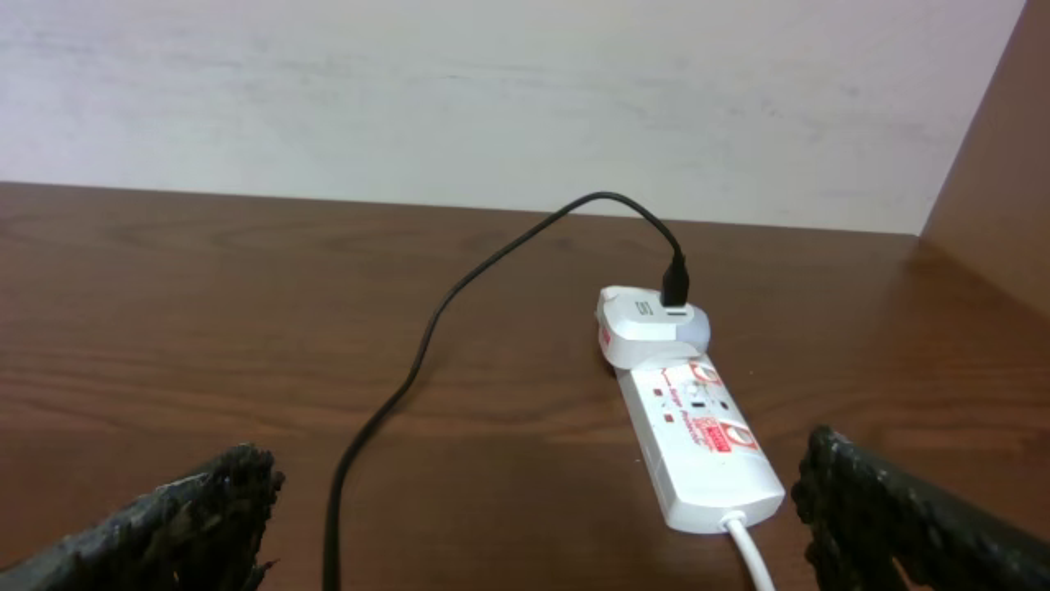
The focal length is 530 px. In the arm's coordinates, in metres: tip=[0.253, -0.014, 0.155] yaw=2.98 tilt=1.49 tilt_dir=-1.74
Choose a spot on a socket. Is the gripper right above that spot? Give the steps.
Socket: at (698, 430)
Where the gripper would land: below the picture
Gap right in the picture ≈ 0.109 m
Gap up in the picture ≈ 0.157 m
Picture right, in the arm's axes = (cos(yaw), sin(yaw)) = (cos(2.98), sin(2.98)) = (-0.987, 0.161)
Picture up, in the arm's axes = (-sin(yaw), cos(yaw)) = (-0.161, -0.987)
Move = gap right × picture right + gap up × picture up = 0.109 × (-0.987, 0.161) + 0.157 × (-0.161, -0.987) = (-0.133, -0.137) m
Goal = tip + move = (0.253, -0.014) + (-0.133, -0.137) = (0.120, -0.151) m
Length of the move = √((-0.133)² + (-0.137)²) = 0.191 m
Lined up (within 0.02 m)? 0.191 ≥ 0.02, so no
